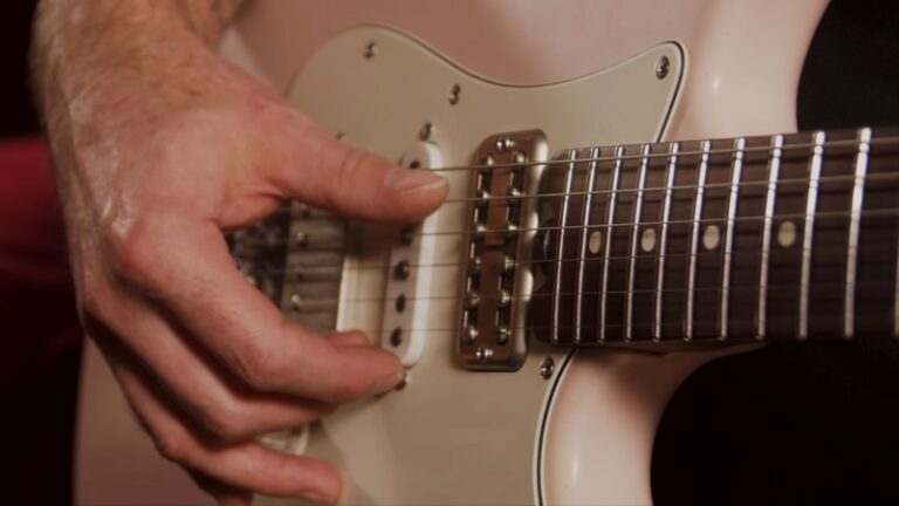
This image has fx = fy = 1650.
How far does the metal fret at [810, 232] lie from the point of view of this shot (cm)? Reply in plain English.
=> The distance between the lens and the metal fret at [810, 232] is 44.5 cm.
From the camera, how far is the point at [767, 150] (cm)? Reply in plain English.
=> From the lens, the point at [767, 150] is about 46.1 cm away.
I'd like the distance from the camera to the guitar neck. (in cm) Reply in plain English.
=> Looking through the camera, the guitar neck is about 46.4 cm away.
